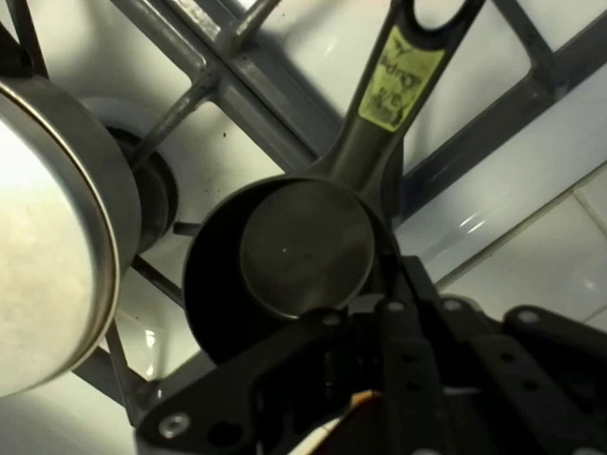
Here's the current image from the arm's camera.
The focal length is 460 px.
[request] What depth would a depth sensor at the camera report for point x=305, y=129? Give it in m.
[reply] About 0.247 metres
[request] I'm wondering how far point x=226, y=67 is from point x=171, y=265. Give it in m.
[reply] About 0.137 metres
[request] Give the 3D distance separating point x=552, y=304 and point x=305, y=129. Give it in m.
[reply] About 0.186 metres
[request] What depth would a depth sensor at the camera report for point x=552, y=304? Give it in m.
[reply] About 0.282 metres
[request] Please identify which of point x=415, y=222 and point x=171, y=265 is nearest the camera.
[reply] Point x=415, y=222
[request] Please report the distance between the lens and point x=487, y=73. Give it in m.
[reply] About 0.241 metres
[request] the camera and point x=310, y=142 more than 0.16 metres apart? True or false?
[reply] True
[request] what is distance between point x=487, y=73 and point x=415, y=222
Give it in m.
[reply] About 0.088 metres
